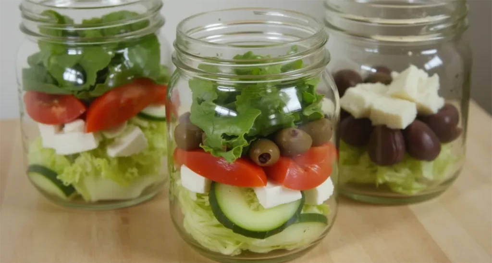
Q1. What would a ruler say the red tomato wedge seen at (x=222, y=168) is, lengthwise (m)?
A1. close to 0.047 m

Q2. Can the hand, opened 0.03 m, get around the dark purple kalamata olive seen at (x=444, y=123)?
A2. Yes.

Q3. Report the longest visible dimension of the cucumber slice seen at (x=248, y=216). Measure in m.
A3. 0.043 m end to end.

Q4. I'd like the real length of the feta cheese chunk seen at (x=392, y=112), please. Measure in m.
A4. It's about 0.026 m long.

